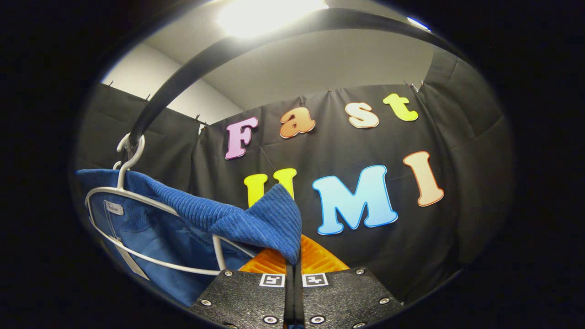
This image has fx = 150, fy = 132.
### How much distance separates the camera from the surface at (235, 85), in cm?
roughly 186.2cm

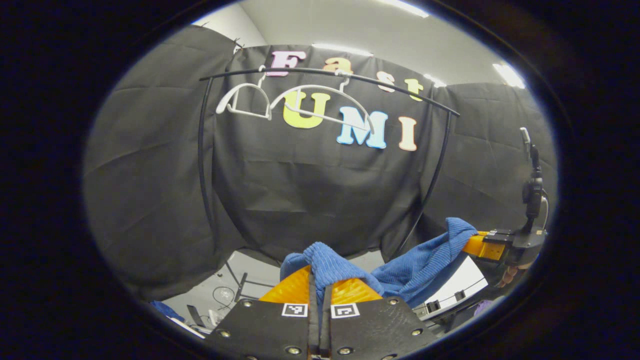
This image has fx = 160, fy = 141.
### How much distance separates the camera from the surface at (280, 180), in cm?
roughly 119.4cm

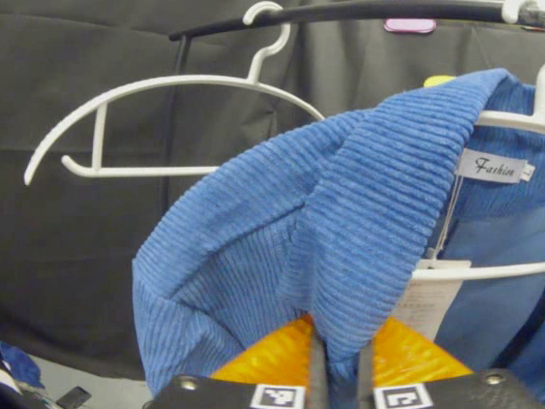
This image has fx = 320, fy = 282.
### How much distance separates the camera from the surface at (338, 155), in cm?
roughly 12.3cm

